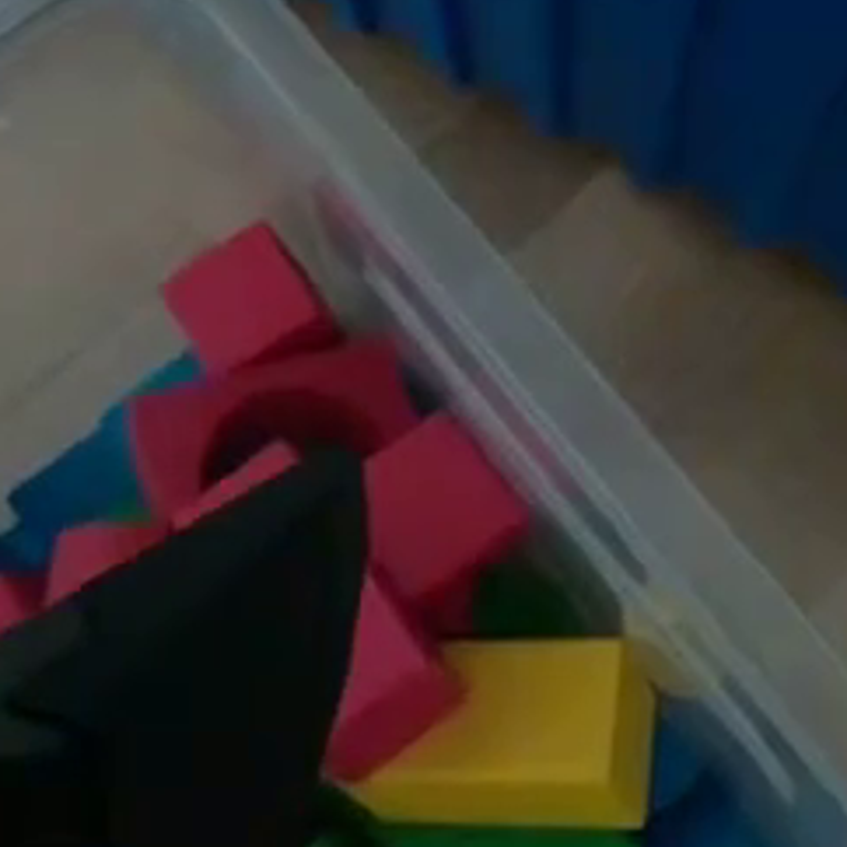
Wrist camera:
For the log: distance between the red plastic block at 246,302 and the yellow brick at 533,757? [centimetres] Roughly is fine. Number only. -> 12
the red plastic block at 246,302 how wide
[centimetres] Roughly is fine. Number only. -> 3
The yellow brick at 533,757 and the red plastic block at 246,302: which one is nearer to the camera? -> yellow brick
